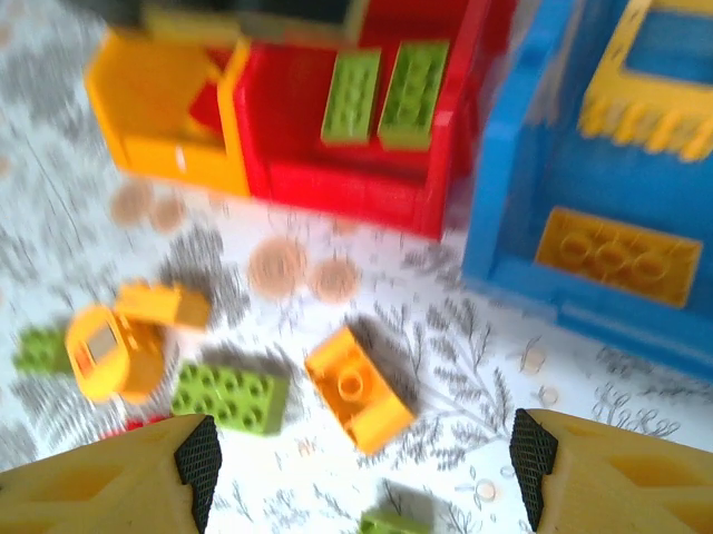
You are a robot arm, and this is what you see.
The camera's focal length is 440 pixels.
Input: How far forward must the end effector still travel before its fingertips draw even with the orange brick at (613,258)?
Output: Still 11.4 centimetres.
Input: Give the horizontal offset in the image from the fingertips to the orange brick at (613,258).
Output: 11.8 centimetres to the right, roughly.
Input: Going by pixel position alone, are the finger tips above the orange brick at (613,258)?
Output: No.
